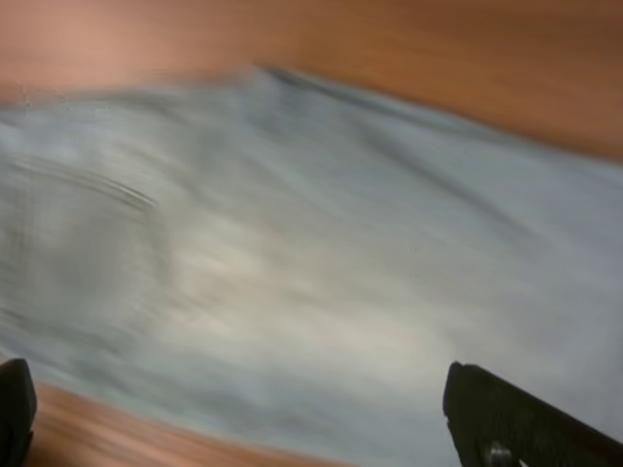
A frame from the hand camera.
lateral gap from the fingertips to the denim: 0.2 in to the left
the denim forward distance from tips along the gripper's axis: 7.8 in
